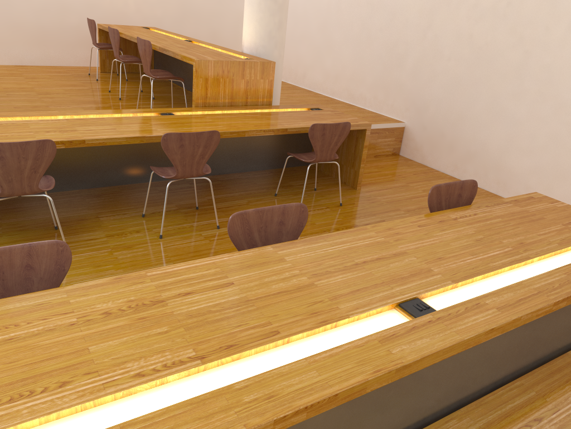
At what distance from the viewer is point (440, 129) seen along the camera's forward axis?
5.15m

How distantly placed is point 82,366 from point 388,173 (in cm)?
413

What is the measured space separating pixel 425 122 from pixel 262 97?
1912 mm

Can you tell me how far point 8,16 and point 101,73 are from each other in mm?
1272

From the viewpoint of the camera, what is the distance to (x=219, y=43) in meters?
7.86

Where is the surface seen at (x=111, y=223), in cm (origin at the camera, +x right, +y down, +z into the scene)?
(-117, 6, 333)

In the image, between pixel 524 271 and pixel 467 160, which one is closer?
pixel 524 271

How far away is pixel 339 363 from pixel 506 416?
72cm

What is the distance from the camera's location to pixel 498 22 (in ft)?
14.6

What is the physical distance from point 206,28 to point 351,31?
2640 millimetres

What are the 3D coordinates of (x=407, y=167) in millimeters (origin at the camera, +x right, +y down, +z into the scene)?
(1293, -492, 5226)

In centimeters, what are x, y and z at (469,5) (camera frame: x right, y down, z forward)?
(174, -197, 467)

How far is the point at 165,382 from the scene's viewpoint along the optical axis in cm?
123

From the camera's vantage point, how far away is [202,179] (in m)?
4.29

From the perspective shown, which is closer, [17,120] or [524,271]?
[524,271]

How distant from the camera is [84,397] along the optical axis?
1141mm

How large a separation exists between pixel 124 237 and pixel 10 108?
2159 millimetres

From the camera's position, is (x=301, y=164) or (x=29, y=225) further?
(x=301, y=164)

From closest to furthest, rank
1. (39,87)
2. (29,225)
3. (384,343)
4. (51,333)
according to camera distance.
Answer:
1. (51,333)
2. (384,343)
3. (29,225)
4. (39,87)

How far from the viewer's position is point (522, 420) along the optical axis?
1.64 m

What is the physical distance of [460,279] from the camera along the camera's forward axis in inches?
72.2

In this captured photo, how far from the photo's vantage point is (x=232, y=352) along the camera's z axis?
4.38 feet

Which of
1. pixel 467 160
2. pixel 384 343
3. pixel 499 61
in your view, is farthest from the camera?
pixel 467 160
